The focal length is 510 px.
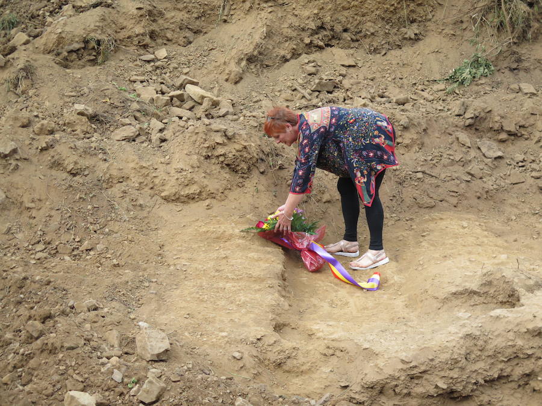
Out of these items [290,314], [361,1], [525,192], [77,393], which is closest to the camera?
[77,393]

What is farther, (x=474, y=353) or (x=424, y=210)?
(x=424, y=210)

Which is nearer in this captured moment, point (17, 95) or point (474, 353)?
point (474, 353)

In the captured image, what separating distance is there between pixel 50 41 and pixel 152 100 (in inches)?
51.4

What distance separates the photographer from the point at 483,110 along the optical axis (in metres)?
5.55

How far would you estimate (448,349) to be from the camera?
283 centimetres

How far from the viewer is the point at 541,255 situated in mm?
4191

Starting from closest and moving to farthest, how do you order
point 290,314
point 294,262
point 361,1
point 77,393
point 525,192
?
point 77,393
point 290,314
point 294,262
point 525,192
point 361,1

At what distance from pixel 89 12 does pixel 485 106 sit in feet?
14.8

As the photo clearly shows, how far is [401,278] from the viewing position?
13.2 feet

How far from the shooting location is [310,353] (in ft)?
10.1

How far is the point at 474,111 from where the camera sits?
5539mm

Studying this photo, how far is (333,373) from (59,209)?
8.31 feet

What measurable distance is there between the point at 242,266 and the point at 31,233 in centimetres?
162

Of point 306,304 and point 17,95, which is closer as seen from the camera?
point 306,304

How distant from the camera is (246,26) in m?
6.08

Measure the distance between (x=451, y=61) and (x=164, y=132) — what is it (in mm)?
3675

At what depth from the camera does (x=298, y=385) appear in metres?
2.91

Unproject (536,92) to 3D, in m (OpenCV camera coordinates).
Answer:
(3.03, -1.27, 5.77)

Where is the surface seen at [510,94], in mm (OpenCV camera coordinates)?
(2735, -1235, 5758)

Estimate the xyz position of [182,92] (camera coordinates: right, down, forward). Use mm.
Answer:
(-920, -1142, 5234)

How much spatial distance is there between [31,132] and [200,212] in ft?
5.55

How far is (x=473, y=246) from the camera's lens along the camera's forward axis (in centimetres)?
432
